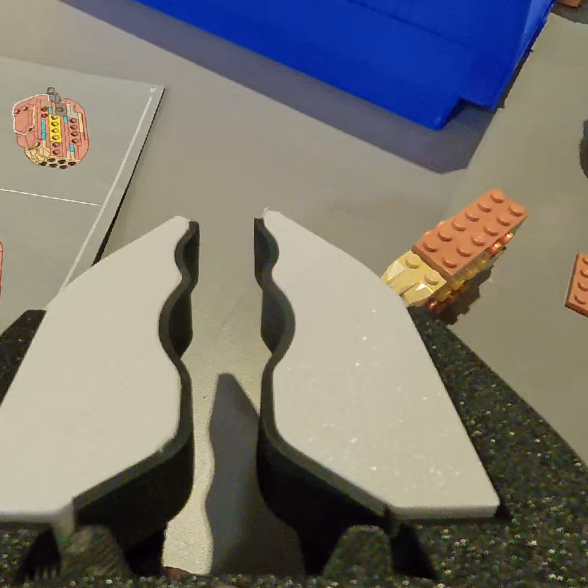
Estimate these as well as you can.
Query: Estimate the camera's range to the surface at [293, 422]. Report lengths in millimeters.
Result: 76 mm
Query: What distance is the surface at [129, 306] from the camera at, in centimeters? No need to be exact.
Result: 9 cm
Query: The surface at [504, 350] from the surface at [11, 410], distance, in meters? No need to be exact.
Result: 0.19 m
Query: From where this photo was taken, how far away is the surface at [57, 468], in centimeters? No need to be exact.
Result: 7 cm
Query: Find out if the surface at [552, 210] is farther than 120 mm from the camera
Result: Yes
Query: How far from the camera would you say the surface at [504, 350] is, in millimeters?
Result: 217 mm
